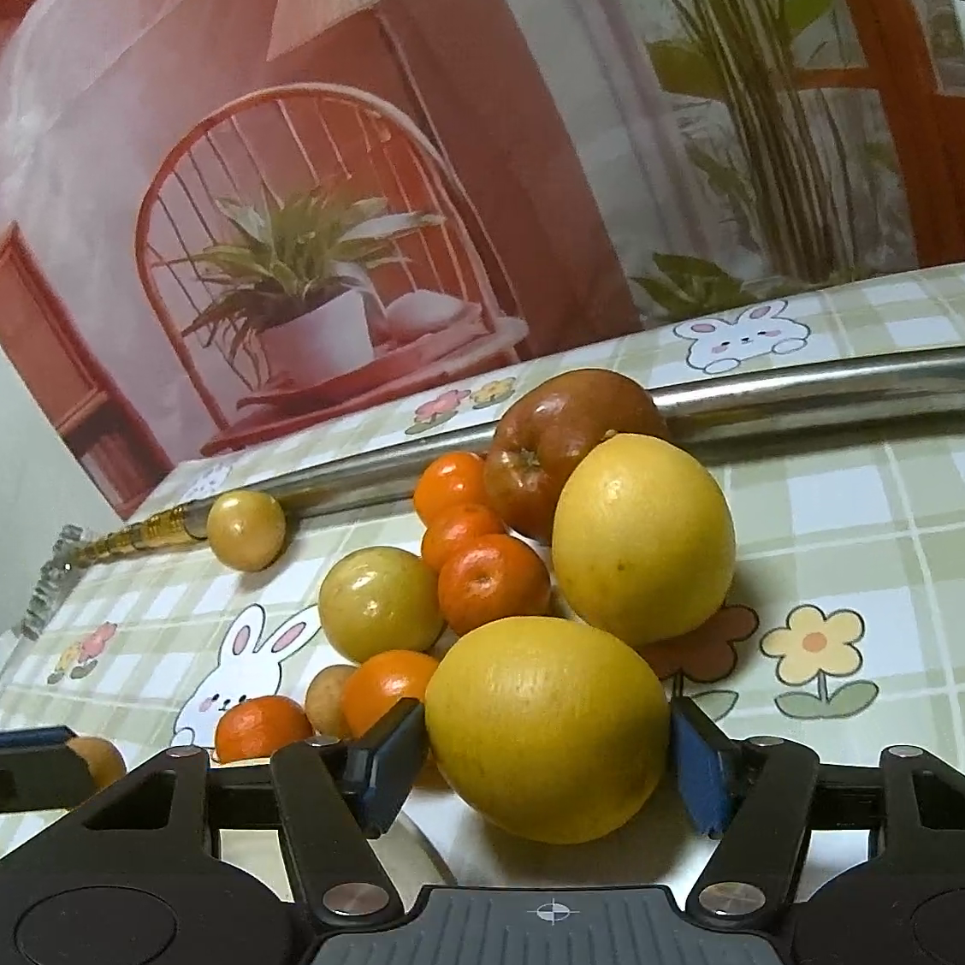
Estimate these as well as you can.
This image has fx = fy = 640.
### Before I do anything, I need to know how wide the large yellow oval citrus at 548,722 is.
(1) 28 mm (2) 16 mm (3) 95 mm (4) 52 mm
4

